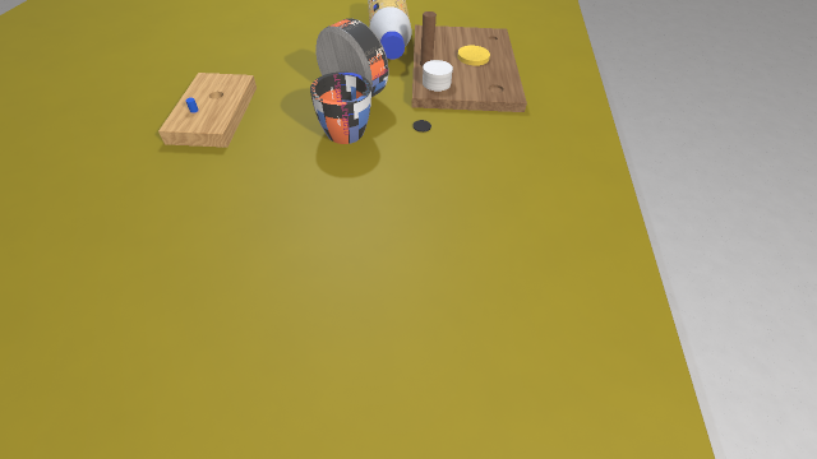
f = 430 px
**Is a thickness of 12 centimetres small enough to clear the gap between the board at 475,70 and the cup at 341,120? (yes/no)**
No.

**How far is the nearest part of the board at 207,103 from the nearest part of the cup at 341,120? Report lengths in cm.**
9 centimetres.

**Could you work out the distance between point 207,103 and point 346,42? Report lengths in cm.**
16 centimetres.

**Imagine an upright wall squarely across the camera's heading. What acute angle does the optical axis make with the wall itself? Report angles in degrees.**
41 deg.

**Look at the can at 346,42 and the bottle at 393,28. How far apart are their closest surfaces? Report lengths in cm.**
5 centimetres.

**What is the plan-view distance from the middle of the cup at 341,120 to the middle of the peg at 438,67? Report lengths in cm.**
13 centimetres.

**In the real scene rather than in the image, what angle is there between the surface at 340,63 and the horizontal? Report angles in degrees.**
90 deg.

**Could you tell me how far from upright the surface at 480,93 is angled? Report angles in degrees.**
90 deg.

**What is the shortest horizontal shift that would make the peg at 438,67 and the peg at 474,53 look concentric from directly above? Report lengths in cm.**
8 centimetres.

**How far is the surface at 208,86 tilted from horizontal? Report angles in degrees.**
1 deg.

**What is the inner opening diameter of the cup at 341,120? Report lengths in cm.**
5 centimetres.

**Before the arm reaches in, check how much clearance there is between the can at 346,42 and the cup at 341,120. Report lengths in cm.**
1 centimetre.

